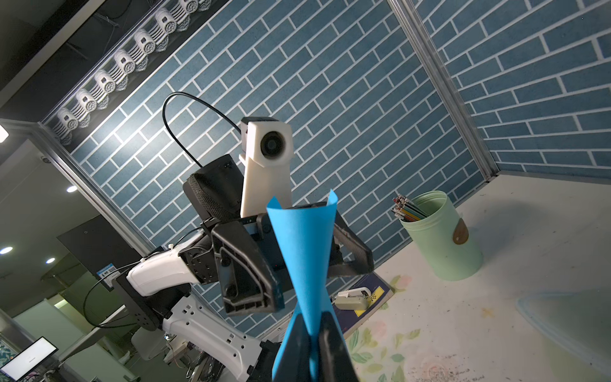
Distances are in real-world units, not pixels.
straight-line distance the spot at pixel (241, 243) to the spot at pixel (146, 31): 711 millimetres
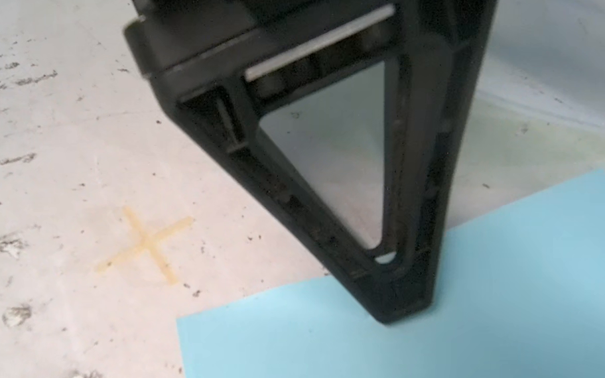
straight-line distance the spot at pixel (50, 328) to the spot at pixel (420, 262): 101 millimetres
